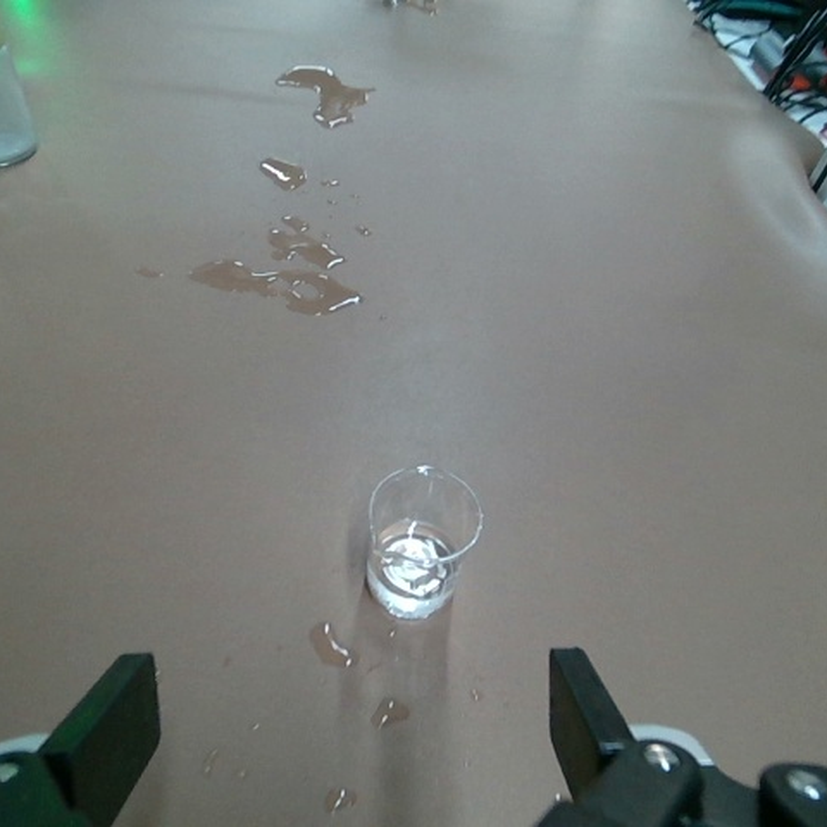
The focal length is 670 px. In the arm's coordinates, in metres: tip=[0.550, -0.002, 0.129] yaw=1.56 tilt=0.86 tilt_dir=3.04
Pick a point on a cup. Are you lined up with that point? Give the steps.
Cup: at (424, 512)
Spot straight below the gripper: (337, 801)
Offset right in the image: about 0.040 m
Offset up in the image: about 0.142 m
Image right, in the arm's axes = (cos(yaw), sin(yaw)) = (cos(1.56), sin(1.56)) = (0.011, 1.000)
Image up, in the arm's axes = (-sin(yaw), cos(yaw)) = (-1.000, 0.011)
Move = offset right * image right + offset up * image up = 0.040 * (0.011, 1.000) + 0.142 * (-1.000, 0.011) = (-0.142, 0.042) m
New position = tip + move = (0.550, -0.002) + (-0.142, 0.042) = (0.408, 0.040) m
Distance to move = sqrt((-0.142)^2 + 0.042^2) = 0.148 m
Lined up (within 0.02 m)? 0.148 >= 0.02, so no
